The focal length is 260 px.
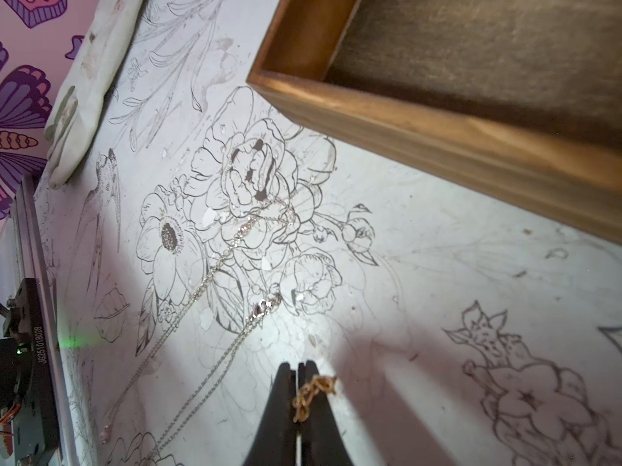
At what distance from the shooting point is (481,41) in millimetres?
97

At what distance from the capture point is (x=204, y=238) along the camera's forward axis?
163 mm

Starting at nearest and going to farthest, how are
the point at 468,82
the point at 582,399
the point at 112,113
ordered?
1. the point at 582,399
2. the point at 468,82
3. the point at 112,113

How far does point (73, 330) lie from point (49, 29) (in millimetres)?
393

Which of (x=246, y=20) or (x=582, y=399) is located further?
(x=246, y=20)

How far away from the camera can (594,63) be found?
0.268 feet

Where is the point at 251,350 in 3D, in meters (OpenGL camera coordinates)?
(-0.031, -0.056, -0.133)

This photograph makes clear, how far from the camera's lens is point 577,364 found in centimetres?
7.8

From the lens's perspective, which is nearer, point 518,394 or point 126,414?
point 518,394

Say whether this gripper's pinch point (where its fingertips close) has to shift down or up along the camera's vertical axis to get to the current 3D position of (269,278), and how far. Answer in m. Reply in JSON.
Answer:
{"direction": "up", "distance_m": 0.028}

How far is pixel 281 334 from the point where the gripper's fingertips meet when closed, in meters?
0.031

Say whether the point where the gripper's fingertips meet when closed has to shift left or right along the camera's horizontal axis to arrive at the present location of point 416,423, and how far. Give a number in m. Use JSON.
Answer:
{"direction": "right", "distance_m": 0.041}

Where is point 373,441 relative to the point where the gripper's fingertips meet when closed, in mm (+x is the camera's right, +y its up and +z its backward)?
(28, -23, -4)

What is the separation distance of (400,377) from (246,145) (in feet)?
0.440

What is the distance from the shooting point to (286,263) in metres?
0.129

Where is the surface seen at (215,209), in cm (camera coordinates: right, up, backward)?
(-6.1, 1.4, -16.1)

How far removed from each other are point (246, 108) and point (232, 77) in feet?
0.099

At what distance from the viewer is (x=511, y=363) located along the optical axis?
8.4 centimetres

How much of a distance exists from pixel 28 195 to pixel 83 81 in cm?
22.9

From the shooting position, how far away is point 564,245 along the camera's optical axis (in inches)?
3.24

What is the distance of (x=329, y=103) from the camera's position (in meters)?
0.085

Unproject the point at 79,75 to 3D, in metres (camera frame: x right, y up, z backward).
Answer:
(-0.284, 0.180, -0.301)

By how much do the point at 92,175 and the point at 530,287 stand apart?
0.360 meters

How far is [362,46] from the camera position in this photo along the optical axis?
121 millimetres

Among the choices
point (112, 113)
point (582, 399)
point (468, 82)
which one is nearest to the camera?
point (582, 399)

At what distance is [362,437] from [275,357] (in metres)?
0.047

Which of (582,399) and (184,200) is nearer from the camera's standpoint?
(582,399)
